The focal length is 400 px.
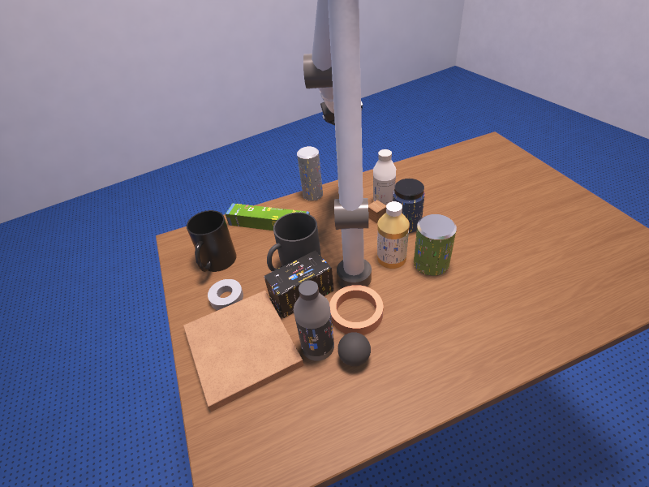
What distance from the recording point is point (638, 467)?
1354 mm

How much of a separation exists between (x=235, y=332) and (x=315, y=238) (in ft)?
0.77

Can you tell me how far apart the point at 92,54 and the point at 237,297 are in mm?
2343

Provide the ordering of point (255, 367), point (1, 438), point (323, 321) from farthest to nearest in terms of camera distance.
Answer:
point (1, 438)
point (255, 367)
point (323, 321)

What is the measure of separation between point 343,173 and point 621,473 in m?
1.48

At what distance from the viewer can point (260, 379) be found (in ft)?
2.20

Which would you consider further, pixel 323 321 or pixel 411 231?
pixel 411 231

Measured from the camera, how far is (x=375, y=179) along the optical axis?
951 millimetres

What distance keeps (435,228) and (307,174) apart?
1.182 feet

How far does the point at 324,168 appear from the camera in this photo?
2.82 m

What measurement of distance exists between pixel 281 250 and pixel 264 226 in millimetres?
178

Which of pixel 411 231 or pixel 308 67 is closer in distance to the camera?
pixel 308 67

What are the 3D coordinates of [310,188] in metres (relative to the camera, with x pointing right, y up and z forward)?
(-0.036, 0.138, 1.014)

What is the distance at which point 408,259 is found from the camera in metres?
0.87

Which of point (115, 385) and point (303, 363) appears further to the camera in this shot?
point (115, 385)

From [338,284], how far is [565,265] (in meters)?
0.47

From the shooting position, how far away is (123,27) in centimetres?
239.6

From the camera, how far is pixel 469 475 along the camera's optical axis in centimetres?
137.8

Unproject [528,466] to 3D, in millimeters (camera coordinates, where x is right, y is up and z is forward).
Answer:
(702, -766, 1384)

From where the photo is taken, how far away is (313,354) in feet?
2.29

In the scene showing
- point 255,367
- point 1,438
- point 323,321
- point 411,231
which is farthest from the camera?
point 1,438

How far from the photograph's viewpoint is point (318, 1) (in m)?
0.56

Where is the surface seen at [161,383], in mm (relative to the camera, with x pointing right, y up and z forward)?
(-700, -599, 1721)
